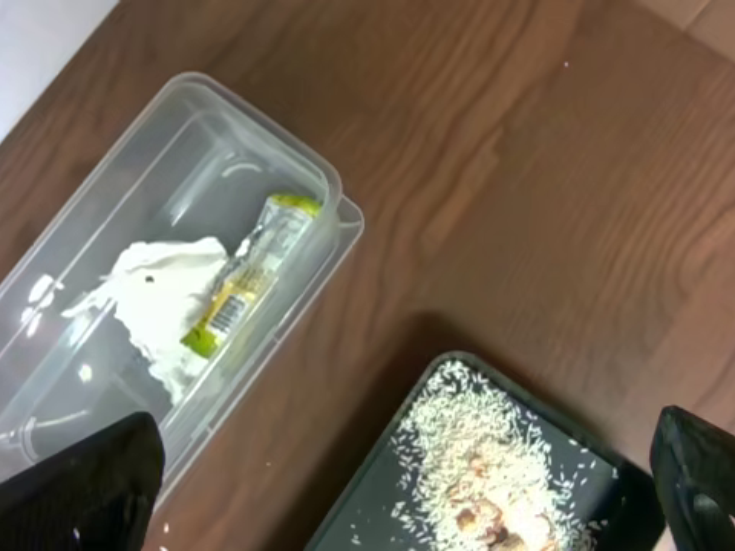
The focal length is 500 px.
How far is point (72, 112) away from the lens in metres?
0.434

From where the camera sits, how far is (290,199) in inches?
14.92

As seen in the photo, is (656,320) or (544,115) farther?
(544,115)

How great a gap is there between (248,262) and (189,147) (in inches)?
3.59

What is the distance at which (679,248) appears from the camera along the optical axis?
37.4 centimetres

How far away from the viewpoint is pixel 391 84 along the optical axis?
41.1 cm

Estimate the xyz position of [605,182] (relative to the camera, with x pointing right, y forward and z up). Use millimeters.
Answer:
(191, 386, 74)

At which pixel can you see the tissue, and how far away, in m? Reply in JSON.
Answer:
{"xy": [149, 299], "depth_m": 0.369}

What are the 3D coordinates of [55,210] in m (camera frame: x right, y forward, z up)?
(-0.257, 0.424, 0.054)

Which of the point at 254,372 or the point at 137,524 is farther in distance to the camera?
the point at 254,372

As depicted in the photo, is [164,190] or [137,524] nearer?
[137,524]

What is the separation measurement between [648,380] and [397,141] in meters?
0.270

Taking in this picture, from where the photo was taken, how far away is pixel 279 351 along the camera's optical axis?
39.1 centimetres

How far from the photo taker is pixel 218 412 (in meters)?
0.388

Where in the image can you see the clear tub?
(65, 346)

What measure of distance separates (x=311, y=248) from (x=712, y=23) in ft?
1.251

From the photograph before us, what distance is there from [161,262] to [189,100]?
11.9 centimetres

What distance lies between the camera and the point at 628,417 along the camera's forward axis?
362mm

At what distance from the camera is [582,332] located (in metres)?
0.373
